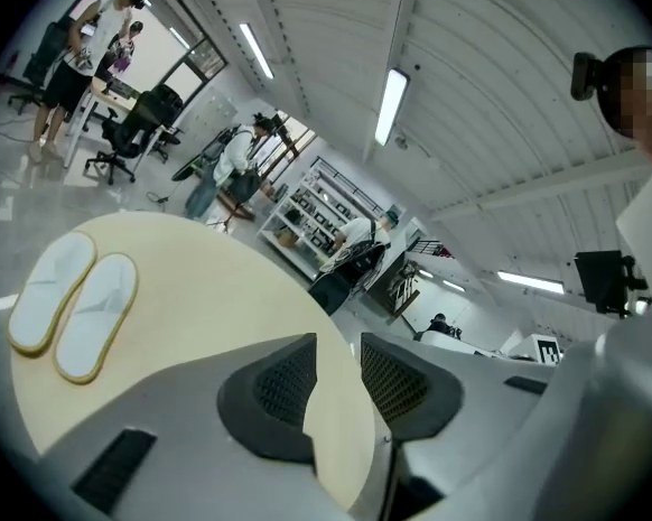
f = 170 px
By my estimate, the point at x=415, y=189 is 3.14 m from the camera.
The distance between the camera and the point at x=296, y=306 comes out to 0.76 m.
Of the point at x=460, y=146 and the point at x=354, y=208, the one with the larger depth is the point at x=354, y=208.
